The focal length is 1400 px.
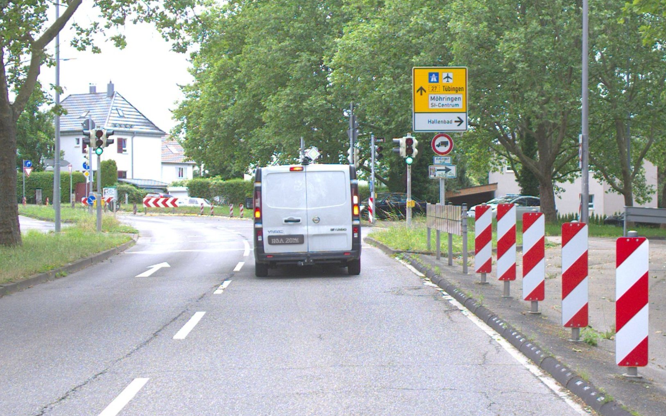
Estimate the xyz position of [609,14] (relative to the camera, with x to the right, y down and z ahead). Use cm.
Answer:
(1026, -715, 5210)

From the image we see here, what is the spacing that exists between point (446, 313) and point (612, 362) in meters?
5.87

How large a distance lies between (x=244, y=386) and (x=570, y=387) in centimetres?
257

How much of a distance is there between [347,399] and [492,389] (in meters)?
1.25

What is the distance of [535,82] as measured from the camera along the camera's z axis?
52380 millimetres

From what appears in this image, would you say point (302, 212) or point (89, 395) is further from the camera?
point (302, 212)

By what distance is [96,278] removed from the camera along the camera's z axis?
25.5 metres

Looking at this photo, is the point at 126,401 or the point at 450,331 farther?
the point at 450,331

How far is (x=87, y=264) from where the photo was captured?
91.9 ft

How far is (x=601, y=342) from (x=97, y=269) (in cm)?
1681

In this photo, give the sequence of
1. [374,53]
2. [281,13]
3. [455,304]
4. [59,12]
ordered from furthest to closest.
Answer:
[281,13], [374,53], [59,12], [455,304]

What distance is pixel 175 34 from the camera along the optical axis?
33.3 metres

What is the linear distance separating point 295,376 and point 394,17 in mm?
49477

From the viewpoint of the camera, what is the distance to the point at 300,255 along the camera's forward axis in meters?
23.3

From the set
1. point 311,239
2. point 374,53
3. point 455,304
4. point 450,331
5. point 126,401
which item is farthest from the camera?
point 374,53

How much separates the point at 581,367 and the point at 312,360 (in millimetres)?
2641

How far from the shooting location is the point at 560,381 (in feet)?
37.2

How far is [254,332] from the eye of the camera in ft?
50.1

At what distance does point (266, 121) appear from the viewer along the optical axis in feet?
262

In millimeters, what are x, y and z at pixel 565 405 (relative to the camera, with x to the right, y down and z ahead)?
(1732, 1464, 10458)

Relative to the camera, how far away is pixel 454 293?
800 inches

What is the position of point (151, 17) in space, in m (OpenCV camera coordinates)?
(-4.72, -4.93, 36.56)

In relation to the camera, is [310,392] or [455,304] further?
[455,304]
